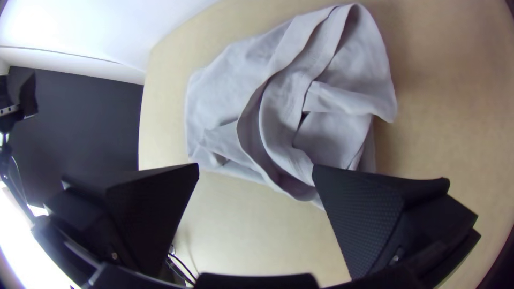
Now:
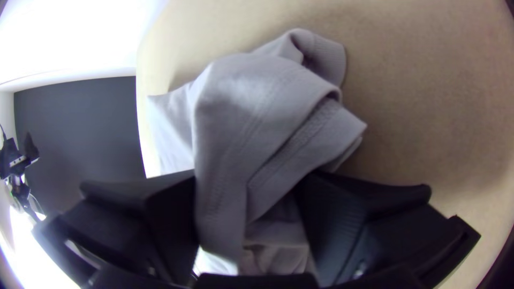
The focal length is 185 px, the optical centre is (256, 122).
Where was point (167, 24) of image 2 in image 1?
[214, 22]
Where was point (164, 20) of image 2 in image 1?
[207, 19]
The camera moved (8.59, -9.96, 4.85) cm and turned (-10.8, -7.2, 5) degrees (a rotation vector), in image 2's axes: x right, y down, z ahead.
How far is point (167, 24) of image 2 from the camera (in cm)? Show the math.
In image 1: (214, 22)
Lens distortion: too large to triangulate
Estimated depth ≈ 26.5 cm
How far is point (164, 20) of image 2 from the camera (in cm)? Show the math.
In image 1: (207, 19)
Lens distortion: too large to triangulate
Estimated depth ≈ 28.2 cm
